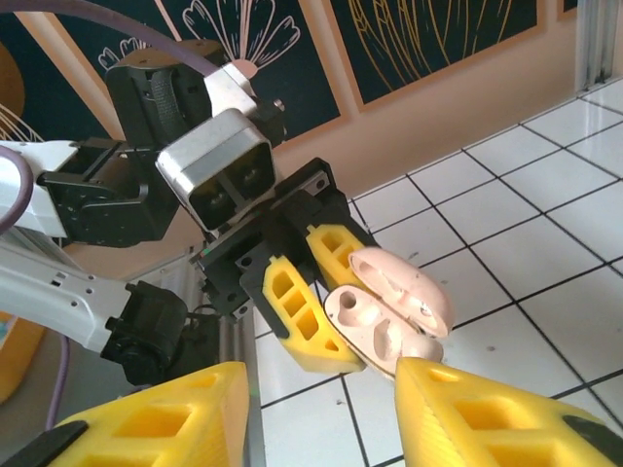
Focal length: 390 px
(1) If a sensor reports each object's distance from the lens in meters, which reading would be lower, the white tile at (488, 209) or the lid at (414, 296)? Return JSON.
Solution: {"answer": "the lid"}
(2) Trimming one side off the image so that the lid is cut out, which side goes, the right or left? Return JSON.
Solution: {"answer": "right"}
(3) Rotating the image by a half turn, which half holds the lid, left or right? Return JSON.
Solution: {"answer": "left"}
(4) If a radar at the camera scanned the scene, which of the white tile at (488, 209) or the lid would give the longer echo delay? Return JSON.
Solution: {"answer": "the white tile"}
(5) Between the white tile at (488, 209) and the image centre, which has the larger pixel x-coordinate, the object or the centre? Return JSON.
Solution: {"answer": "the object"}
